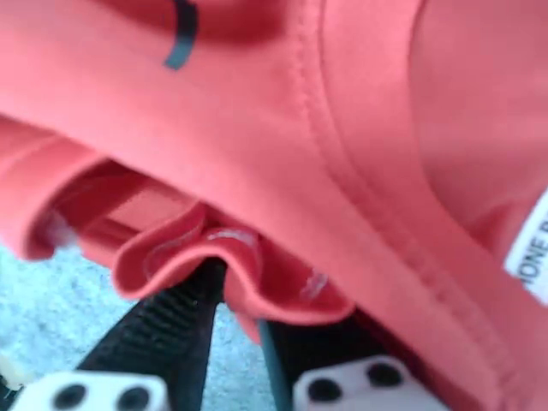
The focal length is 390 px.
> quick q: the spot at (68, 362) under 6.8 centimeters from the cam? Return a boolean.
false
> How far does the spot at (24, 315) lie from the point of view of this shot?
14.9 centimeters
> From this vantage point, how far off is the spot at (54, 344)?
15.4 centimeters
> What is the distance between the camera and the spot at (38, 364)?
16.2 centimeters
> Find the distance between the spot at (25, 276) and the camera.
13.8 centimeters
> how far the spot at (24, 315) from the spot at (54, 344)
1.6 centimeters
